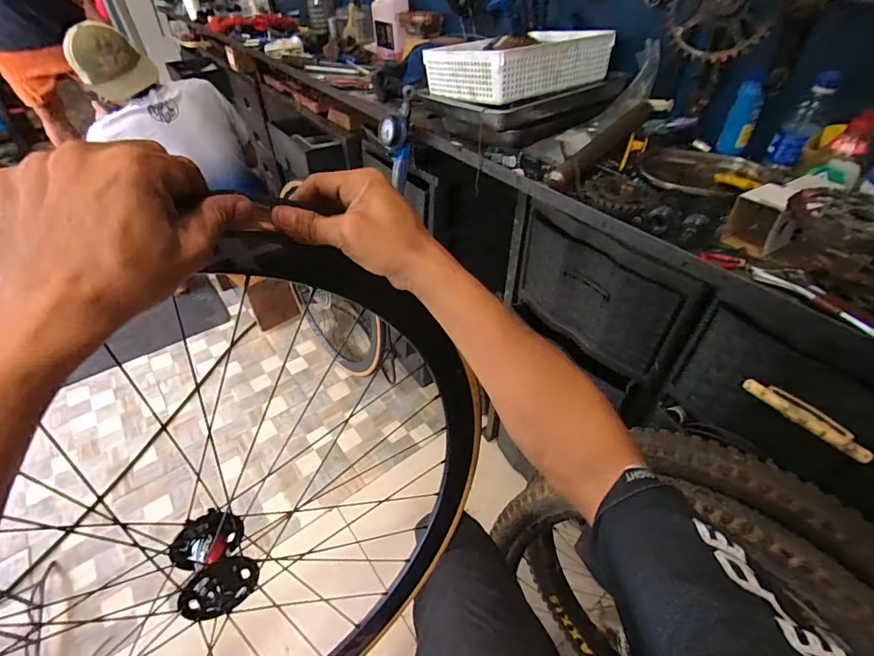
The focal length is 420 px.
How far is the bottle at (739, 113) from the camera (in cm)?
78.3
